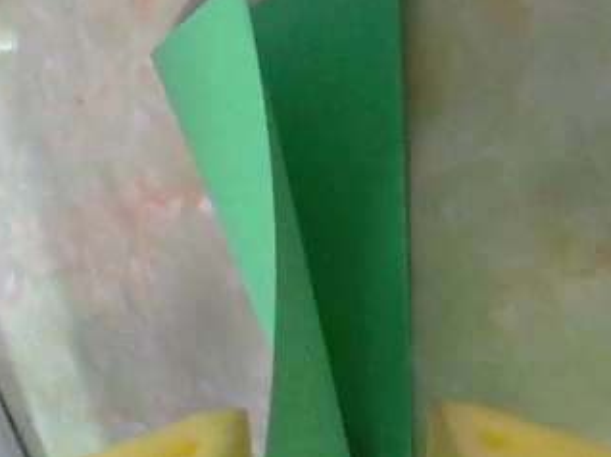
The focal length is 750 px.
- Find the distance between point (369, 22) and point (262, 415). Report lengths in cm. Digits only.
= 13.5
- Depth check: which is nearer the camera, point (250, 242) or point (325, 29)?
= point (325, 29)
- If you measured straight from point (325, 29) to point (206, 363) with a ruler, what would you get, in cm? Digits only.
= 13.6
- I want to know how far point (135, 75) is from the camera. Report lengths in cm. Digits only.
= 20.5
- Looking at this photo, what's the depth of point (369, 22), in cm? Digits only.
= 12.7
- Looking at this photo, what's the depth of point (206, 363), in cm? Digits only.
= 24.0
